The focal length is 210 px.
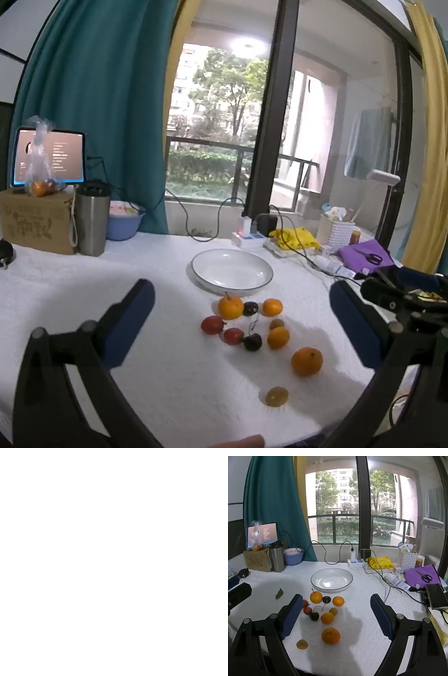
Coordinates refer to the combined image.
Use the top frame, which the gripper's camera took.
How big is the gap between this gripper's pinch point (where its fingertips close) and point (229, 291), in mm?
256

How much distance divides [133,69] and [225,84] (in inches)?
13.22

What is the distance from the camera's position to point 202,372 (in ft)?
0.716

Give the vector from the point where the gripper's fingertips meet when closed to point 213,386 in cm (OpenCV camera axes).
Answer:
(-2.6, 16.3, 6.9)

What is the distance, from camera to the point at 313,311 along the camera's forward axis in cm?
35.9

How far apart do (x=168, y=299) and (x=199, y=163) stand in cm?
52.1

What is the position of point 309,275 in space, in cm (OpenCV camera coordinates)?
(21.7, 13.3, 49.8)

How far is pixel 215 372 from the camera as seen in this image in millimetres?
222

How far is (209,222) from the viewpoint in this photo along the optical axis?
2.674 feet

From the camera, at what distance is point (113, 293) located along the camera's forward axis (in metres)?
0.329

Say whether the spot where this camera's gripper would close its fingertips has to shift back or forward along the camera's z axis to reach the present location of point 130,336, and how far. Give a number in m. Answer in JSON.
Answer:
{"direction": "back", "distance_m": 0.054}

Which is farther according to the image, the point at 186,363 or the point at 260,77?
the point at 260,77

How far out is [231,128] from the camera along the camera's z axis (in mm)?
708

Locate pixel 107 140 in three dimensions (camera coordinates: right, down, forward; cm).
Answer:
(-36.3, -25.5, 54.4)

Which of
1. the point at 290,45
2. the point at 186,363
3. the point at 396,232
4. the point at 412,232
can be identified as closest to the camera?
the point at 186,363

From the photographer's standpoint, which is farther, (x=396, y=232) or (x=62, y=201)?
(x=396, y=232)

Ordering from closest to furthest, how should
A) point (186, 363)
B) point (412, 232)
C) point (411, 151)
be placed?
point (186, 363)
point (412, 232)
point (411, 151)

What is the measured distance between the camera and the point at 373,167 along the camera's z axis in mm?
869

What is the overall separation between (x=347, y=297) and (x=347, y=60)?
1.097 metres

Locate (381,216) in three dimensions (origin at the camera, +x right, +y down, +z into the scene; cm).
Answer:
(92.2, -4.0, 99.1)

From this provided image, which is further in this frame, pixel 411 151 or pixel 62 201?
pixel 411 151

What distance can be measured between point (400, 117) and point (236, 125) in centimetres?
96.7

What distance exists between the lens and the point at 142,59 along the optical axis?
412 mm

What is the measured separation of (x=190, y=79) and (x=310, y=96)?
1.521 ft

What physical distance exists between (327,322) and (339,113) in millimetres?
825

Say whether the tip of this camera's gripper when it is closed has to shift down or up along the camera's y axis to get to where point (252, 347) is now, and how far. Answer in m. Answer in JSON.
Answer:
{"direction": "down", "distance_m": 0.141}

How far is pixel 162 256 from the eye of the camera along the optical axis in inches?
19.84
